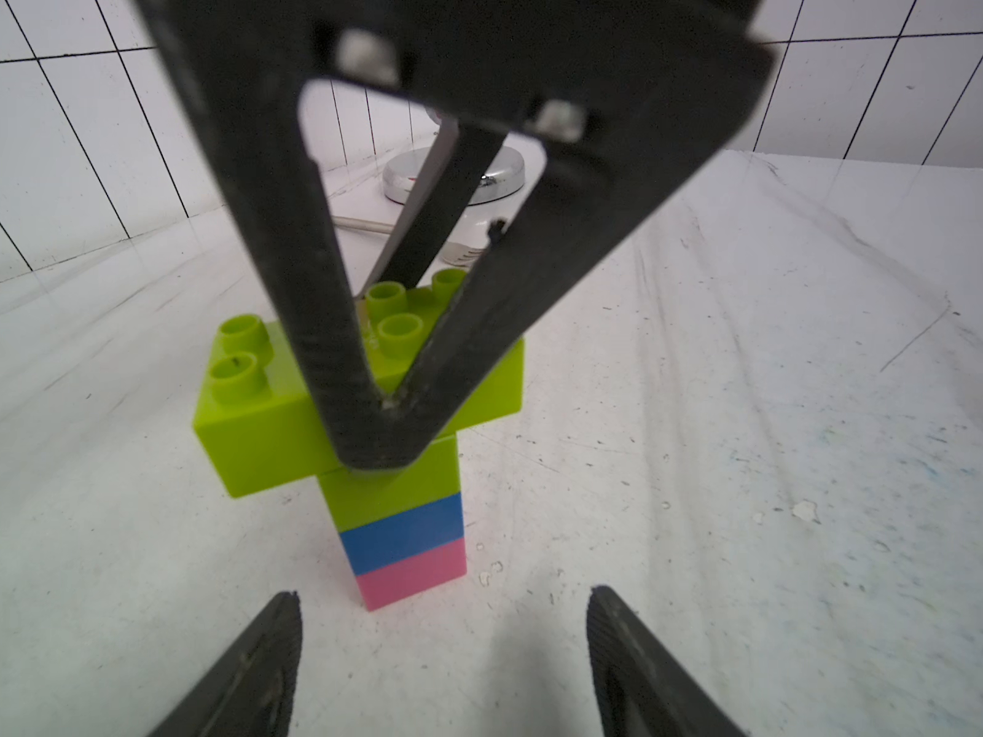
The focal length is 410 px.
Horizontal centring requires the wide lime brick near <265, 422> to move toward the right.
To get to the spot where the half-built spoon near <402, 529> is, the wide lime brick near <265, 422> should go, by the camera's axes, 21 millimetres right, 28 millimetres down and 30 millimetres forward.
